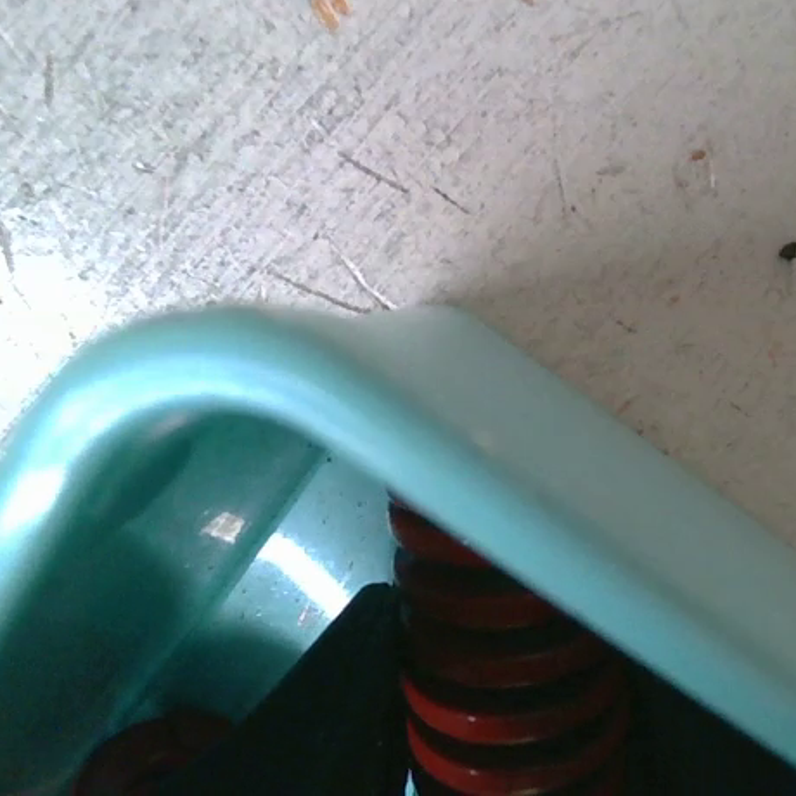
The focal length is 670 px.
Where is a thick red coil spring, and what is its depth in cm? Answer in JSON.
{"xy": [514, 693], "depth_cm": 7.6}
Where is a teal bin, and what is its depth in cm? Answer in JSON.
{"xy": [177, 519], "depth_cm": 9.8}
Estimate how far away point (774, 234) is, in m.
0.089
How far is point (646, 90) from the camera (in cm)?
8.4
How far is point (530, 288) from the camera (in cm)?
9.0
